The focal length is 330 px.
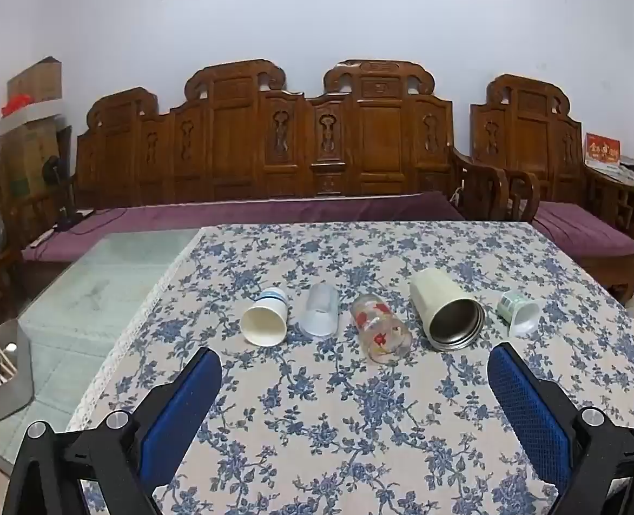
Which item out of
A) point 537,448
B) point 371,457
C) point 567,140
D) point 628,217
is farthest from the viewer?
point 567,140

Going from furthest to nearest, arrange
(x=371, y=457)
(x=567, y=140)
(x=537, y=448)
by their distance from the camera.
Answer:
(x=567, y=140)
(x=371, y=457)
(x=537, y=448)

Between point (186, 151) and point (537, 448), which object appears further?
point (186, 151)

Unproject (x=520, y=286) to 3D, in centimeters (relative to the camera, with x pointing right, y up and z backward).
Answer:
(40.9, -6.2, -58.3)

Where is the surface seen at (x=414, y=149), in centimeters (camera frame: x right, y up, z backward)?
(45.0, 51.1, -145.4)

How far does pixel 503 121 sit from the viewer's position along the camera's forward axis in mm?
1371

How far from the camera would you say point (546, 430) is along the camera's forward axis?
61mm

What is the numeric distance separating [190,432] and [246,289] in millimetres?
562

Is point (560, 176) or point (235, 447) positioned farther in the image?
point (560, 176)

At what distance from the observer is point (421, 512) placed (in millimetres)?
246

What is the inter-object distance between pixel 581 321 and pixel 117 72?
7.355 feet

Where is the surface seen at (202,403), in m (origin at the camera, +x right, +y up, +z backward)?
(-0.039, -0.048, -0.098)

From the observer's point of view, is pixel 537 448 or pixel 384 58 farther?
pixel 384 58

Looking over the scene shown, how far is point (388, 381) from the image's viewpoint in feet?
1.37

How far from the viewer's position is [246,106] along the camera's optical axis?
1.47m

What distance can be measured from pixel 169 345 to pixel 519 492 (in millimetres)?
529

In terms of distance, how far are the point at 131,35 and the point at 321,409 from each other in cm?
201.5

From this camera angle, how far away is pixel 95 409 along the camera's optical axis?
1.190 feet

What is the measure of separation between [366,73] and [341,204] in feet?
2.10

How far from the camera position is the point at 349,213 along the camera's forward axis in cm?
131.0

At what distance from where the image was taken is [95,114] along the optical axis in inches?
59.22

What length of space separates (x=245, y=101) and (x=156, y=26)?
74.8 centimetres

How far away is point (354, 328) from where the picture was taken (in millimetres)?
521
